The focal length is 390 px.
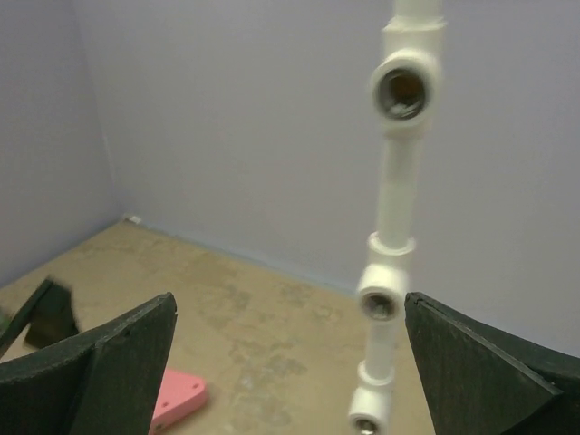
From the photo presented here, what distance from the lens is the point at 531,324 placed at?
629 millimetres

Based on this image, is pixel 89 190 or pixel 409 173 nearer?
pixel 409 173

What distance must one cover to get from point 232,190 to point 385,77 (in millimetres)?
618

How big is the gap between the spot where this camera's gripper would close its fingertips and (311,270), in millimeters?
647

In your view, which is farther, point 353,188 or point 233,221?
point 233,221

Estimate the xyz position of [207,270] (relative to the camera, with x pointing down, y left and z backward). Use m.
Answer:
(0.107, 0.166, -0.791)

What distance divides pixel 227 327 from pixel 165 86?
0.47 meters

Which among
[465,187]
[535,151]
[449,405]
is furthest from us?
[465,187]

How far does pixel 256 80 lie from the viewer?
0.66 metres

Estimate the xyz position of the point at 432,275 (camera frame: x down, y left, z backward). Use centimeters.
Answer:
(9.9, -24.4, -66.7)

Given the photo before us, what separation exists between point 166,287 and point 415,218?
1.548 ft

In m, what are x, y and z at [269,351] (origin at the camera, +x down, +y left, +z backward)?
(0.210, 0.032, -0.615)

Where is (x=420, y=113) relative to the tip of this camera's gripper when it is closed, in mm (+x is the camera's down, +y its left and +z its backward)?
(-84, -70, -63)

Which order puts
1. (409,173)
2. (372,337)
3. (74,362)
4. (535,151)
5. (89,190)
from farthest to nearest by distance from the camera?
1. (89,190)
2. (535,151)
3. (372,337)
4. (409,173)
5. (74,362)

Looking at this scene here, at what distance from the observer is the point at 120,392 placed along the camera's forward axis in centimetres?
9.7

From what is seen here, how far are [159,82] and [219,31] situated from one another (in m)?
0.18

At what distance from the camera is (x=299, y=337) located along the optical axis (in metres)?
0.64

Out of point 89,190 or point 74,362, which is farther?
point 89,190

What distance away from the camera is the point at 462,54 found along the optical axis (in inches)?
19.76

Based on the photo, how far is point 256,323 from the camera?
2.181ft

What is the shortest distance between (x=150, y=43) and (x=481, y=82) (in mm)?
574

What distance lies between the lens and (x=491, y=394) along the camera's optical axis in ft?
0.27

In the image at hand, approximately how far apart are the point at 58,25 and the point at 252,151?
0.46 m

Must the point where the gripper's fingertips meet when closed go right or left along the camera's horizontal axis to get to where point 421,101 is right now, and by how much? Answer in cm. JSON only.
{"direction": "right", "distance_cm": 7.0}

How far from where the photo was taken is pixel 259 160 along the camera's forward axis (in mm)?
736

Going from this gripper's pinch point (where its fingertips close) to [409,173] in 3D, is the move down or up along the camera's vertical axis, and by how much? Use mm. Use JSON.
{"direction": "up", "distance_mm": 57}

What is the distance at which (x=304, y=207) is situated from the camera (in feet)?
2.40
